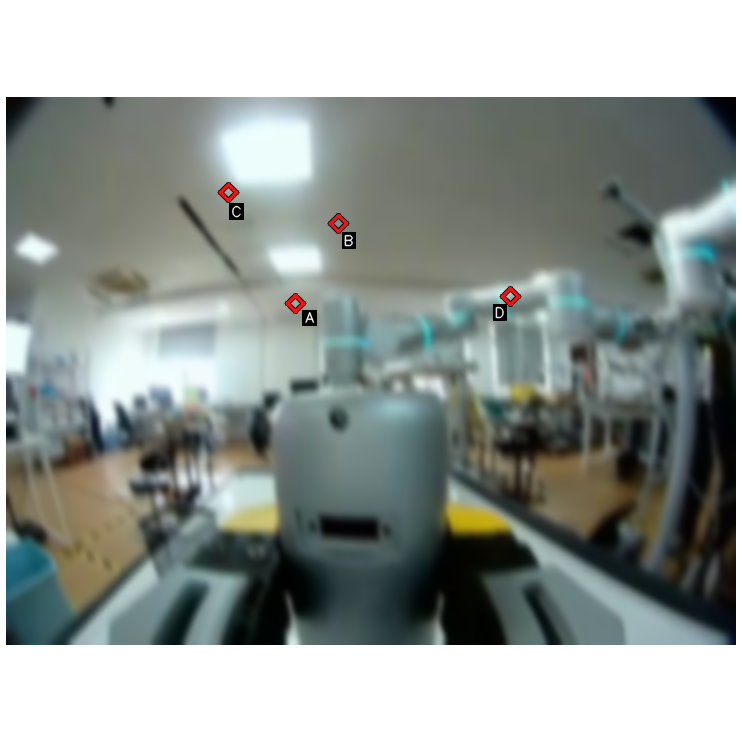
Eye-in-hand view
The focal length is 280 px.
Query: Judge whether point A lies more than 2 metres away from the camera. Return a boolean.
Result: True
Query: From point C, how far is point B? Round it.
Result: 1.1 metres.
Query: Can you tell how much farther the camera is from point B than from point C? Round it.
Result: 0.8 metres.
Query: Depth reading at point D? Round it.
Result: 0.7 metres.
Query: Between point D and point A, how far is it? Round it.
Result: 4.3 metres.
